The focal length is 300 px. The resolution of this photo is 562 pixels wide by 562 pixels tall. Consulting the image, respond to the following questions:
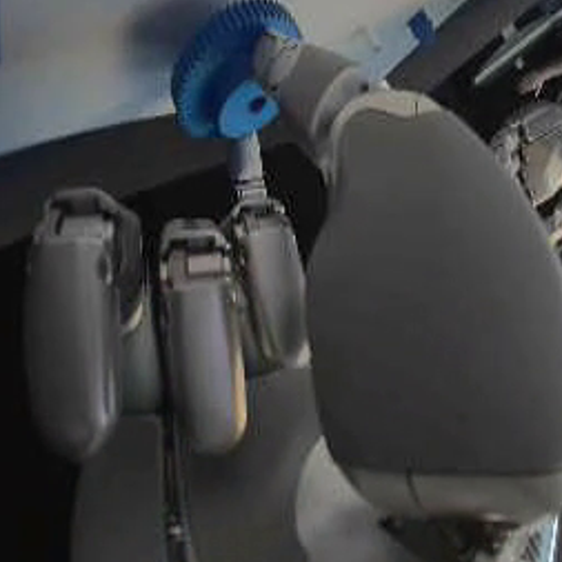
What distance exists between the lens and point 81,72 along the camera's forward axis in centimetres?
9.5

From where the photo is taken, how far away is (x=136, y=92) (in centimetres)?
12.8

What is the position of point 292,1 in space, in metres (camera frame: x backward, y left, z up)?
(-0.122, -0.002, 0.111)

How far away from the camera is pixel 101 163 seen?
172 mm

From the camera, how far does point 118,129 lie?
153 millimetres

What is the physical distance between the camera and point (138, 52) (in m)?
0.105

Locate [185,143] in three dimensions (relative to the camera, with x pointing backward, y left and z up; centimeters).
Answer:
(-21.8, 7.6, 8.2)

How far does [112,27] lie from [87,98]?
1.46 inches

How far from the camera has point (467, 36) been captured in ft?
1.101

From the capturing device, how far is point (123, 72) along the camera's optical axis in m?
0.110

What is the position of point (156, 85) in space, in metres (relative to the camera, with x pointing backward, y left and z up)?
(-0.132, 0.066, 0.075)

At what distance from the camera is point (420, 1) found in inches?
6.99

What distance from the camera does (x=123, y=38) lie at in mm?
93
